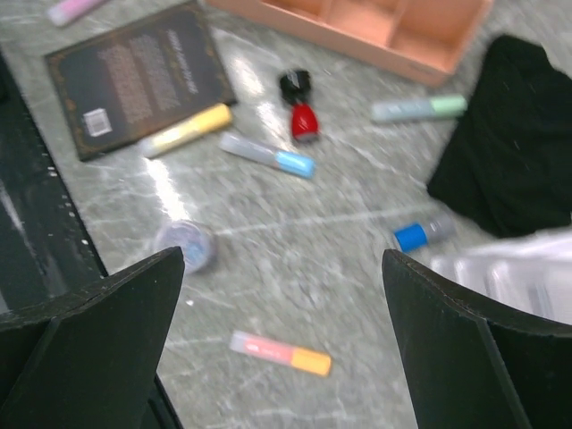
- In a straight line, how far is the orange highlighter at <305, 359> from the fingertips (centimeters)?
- 29.1 centimeters
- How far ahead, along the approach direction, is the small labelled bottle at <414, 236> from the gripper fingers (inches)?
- 6.1 inches
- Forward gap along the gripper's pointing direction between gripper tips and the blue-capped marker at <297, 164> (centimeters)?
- 23.1 centimeters
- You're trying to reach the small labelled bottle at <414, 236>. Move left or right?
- right
